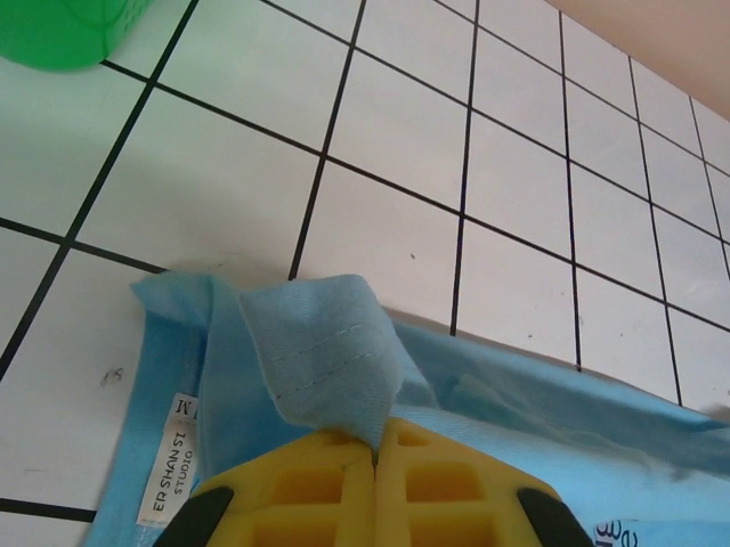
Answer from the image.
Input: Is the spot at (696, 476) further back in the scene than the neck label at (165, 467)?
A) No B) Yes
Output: B)
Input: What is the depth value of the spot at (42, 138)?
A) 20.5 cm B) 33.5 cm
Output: A)
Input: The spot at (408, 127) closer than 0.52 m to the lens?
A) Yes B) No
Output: A)
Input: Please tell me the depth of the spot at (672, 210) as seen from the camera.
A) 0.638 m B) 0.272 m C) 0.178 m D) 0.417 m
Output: D)
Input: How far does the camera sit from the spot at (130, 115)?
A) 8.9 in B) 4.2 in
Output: A)
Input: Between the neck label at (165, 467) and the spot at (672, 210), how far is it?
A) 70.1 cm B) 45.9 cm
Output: B)
